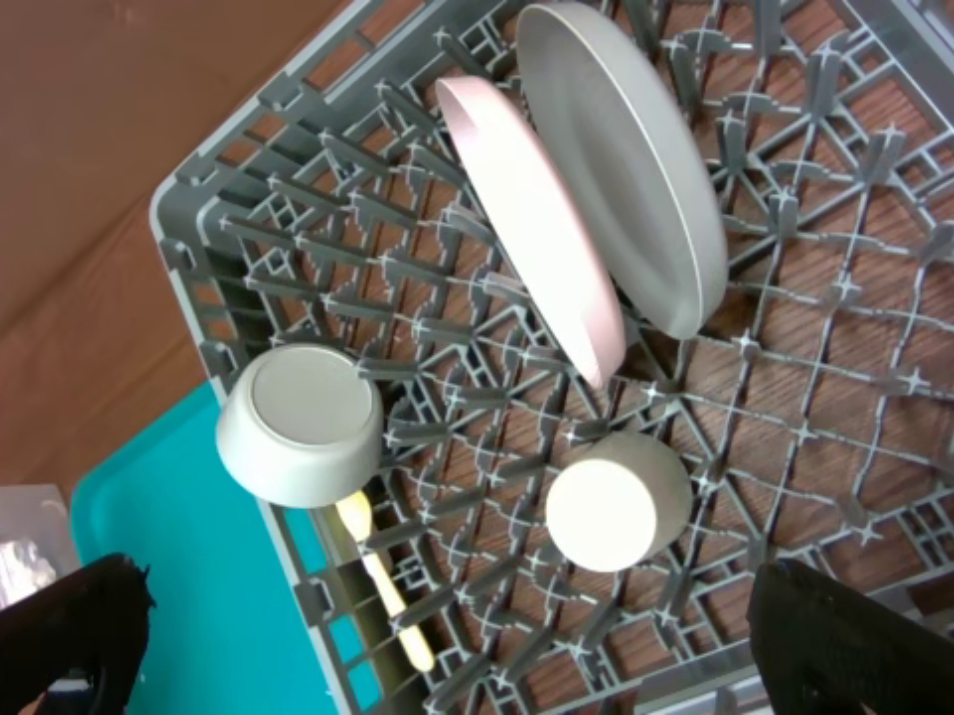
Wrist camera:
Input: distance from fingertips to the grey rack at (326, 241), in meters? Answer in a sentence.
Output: The straight-line distance between the gripper tips and the grey rack at (326, 241) is 0.449 metres.
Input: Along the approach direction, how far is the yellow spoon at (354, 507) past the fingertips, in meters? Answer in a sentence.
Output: The forward distance from the fingertips along the approach axis to the yellow spoon at (354, 507) is 0.310 metres.
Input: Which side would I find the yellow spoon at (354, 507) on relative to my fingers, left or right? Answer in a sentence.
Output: From the hand's current position, the yellow spoon at (354, 507) is to the left.
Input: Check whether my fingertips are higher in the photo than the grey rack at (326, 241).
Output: No.
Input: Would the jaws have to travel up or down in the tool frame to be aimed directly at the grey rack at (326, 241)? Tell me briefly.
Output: Go down.
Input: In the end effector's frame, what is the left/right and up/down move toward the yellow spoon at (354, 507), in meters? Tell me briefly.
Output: Go 0.070 metres to the left and 0.227 metres down.
